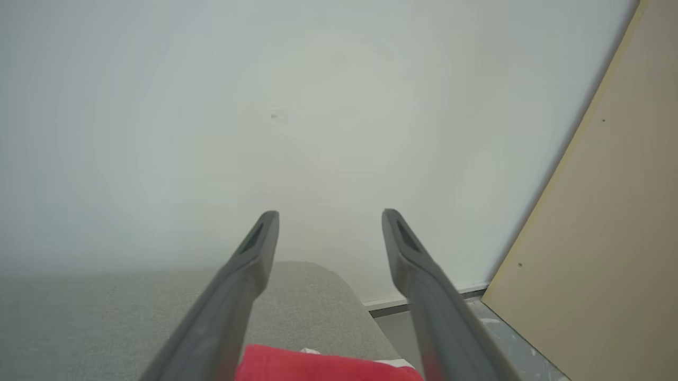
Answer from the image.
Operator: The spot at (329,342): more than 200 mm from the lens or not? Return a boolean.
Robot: True
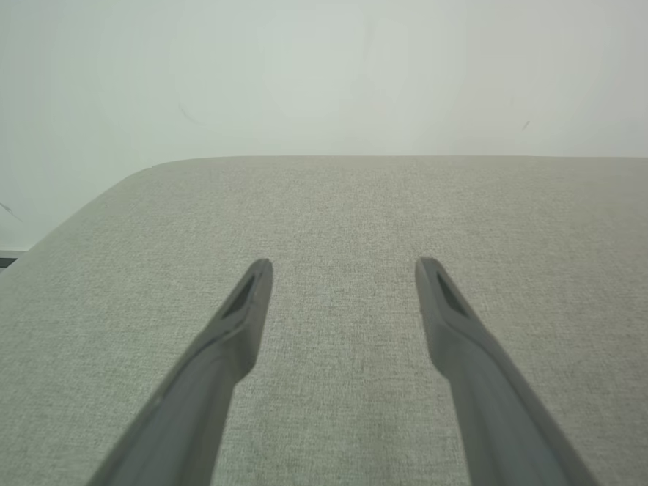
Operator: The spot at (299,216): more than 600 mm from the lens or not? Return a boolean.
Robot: False
